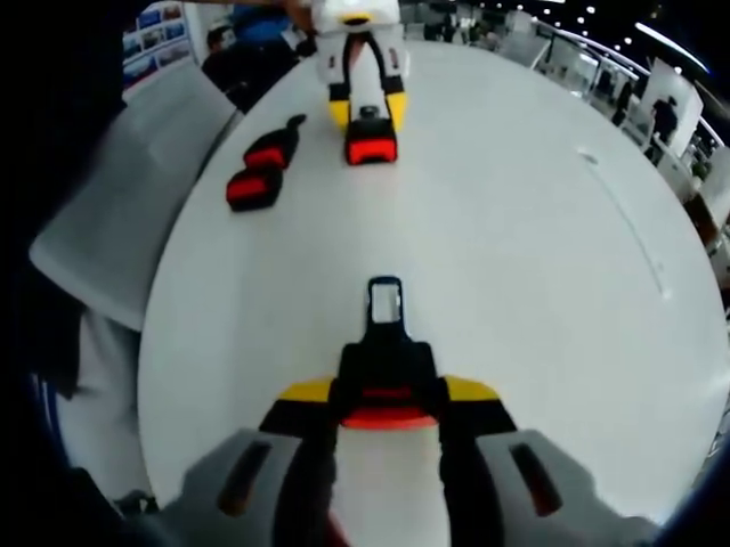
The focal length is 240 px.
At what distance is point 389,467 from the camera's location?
106 millimetres

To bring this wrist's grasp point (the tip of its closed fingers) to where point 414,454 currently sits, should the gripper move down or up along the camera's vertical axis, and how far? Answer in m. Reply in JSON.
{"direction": "down", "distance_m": 0.040}

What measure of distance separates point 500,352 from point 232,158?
0.370 meters

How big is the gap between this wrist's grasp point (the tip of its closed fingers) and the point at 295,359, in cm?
5.6

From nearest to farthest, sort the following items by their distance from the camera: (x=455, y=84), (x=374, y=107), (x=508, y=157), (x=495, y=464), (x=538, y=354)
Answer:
(x=495, y=464) → (x=538, y=354) → (x=508, y=157) → (x=374, y=107) → (x=455, y=84)

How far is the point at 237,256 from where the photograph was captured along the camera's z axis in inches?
7.02

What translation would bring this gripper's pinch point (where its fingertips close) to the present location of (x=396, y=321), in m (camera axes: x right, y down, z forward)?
(0.008, -0.035, 0.013)

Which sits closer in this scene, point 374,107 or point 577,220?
point 577,220

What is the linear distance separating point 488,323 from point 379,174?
16.3 cm

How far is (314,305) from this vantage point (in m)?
0.156

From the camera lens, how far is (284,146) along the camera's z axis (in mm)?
208

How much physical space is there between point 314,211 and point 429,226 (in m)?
0.097

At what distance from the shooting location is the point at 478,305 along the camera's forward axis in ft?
0.496

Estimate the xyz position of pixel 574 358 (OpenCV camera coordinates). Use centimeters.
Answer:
(14.8, 6.1, 12.6)

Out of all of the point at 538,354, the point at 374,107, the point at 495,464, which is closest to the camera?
the point at 495,464

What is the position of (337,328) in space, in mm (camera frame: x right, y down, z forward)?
(-24, 33, 148)

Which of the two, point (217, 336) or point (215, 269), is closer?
point (217, 336)

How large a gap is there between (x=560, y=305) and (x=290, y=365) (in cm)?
20.0

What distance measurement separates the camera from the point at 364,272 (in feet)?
0.546

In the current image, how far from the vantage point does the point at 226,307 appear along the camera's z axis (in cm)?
15.7

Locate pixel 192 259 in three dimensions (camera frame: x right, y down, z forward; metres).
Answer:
(-0.174, -0.016, 0.181)

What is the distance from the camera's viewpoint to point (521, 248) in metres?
0.172

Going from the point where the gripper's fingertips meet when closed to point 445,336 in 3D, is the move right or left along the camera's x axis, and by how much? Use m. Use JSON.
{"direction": "right", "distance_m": 0.040}

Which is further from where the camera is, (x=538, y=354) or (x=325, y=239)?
(x=325, y=239)

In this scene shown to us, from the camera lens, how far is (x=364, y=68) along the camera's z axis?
46.6 cm

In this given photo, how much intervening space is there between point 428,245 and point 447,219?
3.3 cm
